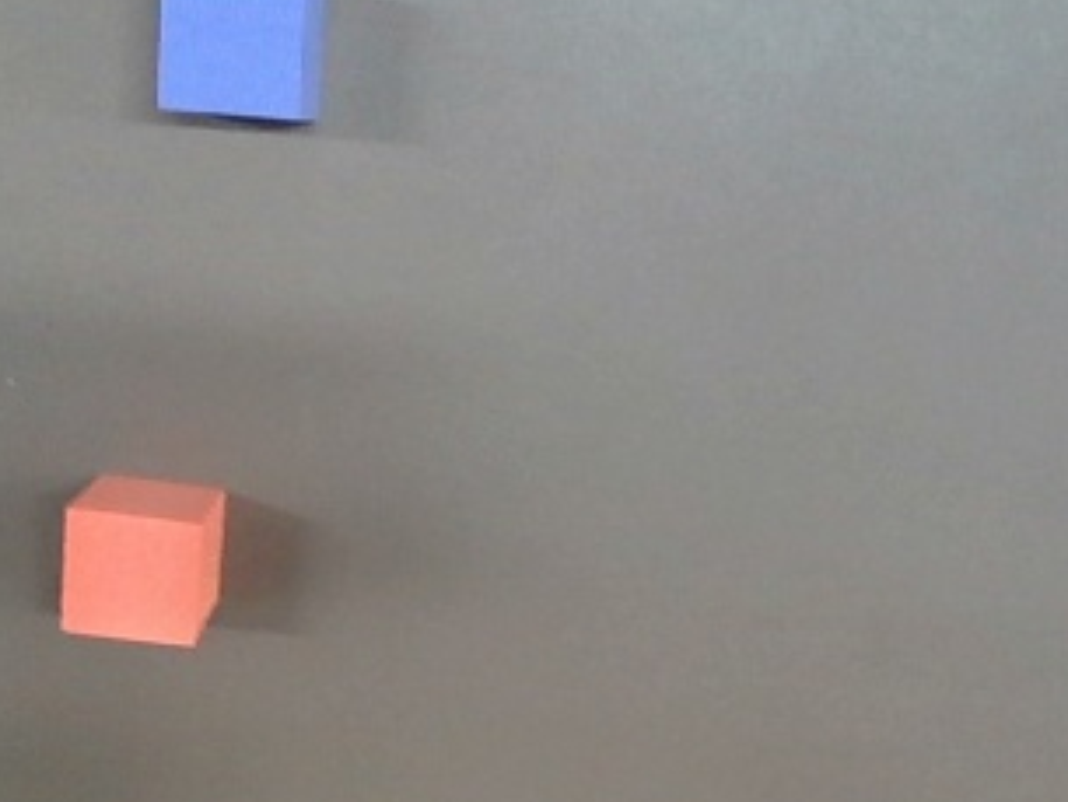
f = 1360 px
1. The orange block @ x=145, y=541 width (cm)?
approx. 6.9 centimetres
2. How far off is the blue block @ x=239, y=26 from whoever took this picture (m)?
approx. 0.558 metres
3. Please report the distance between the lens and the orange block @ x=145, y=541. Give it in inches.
approx. 24.2 inches
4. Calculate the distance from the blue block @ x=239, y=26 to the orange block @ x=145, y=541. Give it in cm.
approx. 22.9 centimetres
